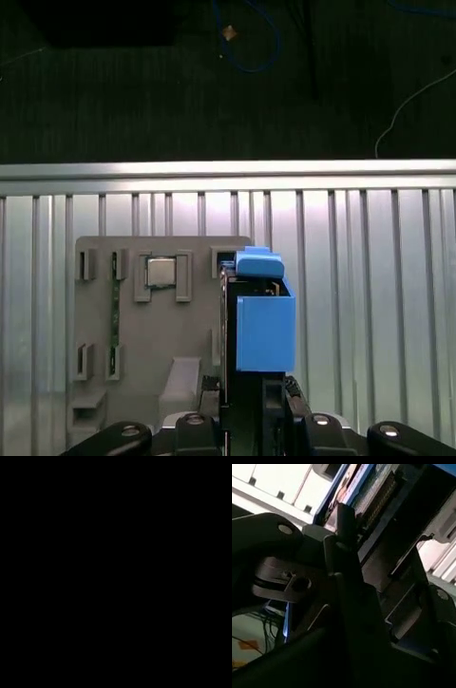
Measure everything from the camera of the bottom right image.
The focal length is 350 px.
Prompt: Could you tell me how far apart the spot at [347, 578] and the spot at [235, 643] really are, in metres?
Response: 1.563 m

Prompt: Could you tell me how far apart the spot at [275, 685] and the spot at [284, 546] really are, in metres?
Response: 0.048 m

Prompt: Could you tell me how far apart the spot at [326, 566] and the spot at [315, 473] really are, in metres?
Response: 0.348 m

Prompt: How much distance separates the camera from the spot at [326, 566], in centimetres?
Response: 11.1 cm

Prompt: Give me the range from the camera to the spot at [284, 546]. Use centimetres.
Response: 10.5 cm

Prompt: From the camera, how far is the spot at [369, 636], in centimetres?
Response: 8.3 cm

